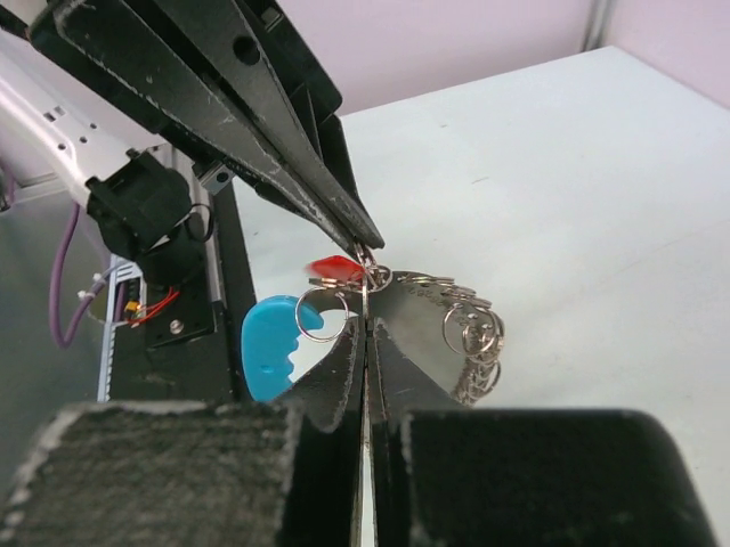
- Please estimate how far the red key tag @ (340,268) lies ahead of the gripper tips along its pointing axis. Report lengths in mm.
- 26 mm
